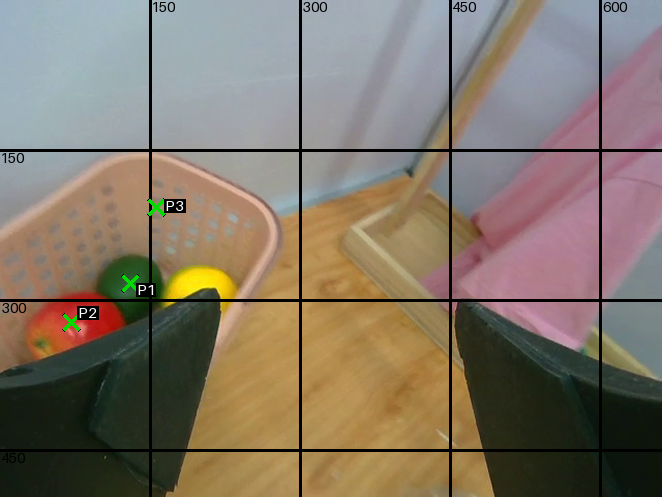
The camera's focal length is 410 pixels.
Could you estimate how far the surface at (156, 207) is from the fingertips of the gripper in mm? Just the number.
379

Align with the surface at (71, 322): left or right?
left

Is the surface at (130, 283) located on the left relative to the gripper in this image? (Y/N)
Y

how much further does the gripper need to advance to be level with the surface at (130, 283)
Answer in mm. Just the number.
169

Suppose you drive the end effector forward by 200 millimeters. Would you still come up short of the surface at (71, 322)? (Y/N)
N

